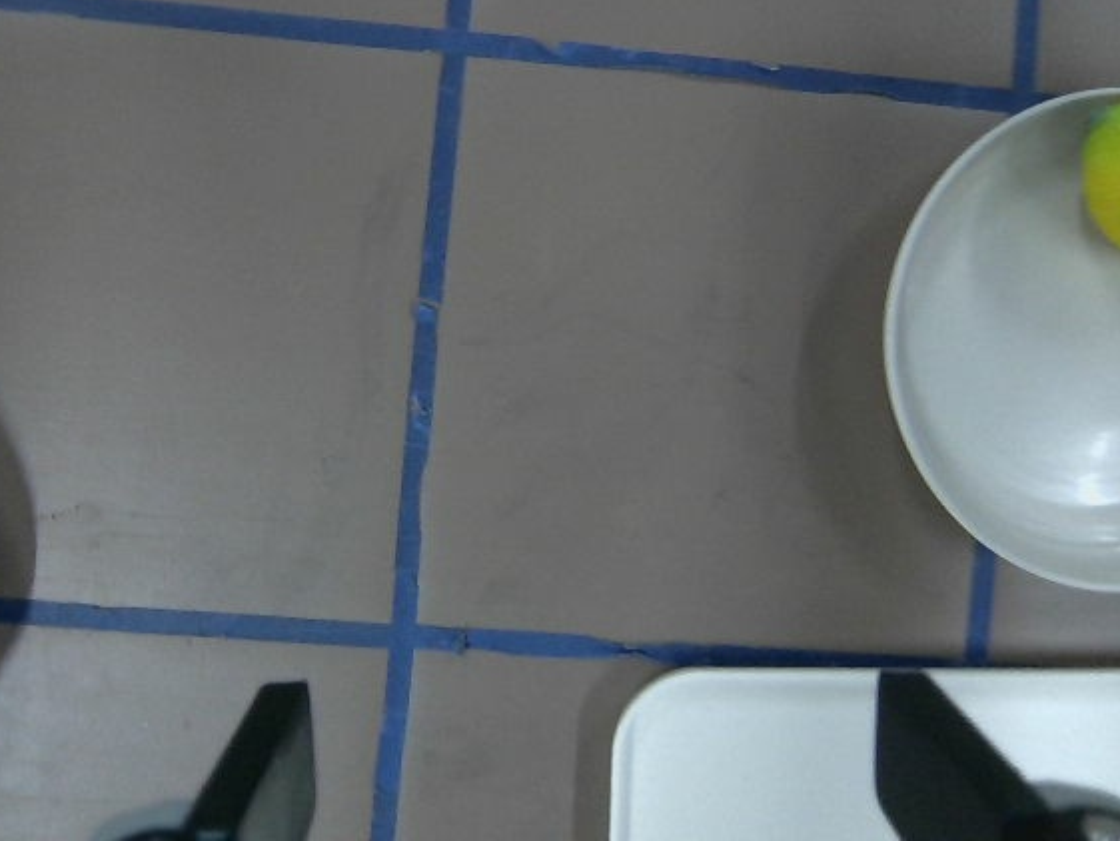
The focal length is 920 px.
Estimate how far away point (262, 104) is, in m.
0.367
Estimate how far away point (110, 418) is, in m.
0.364
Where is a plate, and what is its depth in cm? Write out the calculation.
Pixel: (1019, 322)
Endpoints: (1019, 114), (1019, 564)
Span in pixels = 564 - 114 = 450 px
Physical span ≈ 17.8 cm
Depth = focal length * physical span / span in pixels = 920 * 17.8 / 450 = 36.4 cm
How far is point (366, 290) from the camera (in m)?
0.370
